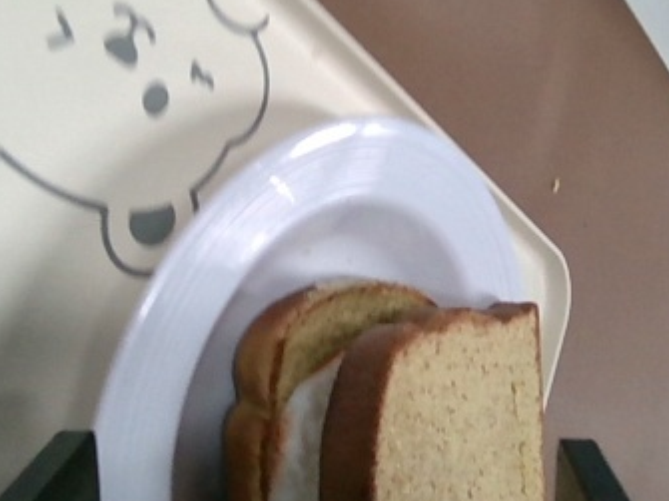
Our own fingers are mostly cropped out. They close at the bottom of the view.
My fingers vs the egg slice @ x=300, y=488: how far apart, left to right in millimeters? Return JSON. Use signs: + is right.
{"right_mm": -14}
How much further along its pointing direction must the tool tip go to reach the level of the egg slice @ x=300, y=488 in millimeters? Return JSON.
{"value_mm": 76}
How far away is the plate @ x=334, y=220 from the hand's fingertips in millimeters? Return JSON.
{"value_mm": 136}
